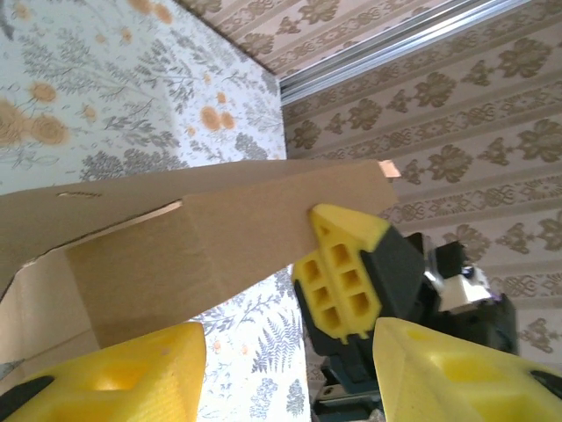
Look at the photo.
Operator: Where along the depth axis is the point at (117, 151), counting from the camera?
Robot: around 0.392 meters
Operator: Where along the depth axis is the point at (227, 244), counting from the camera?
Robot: around 0.126 meters
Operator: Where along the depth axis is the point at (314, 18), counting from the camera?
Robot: around 0.602 meters
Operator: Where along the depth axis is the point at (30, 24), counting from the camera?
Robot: around 0.338 meters
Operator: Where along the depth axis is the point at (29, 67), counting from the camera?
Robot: around 0.329 meters
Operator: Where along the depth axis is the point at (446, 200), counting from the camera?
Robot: around 0.582 meters
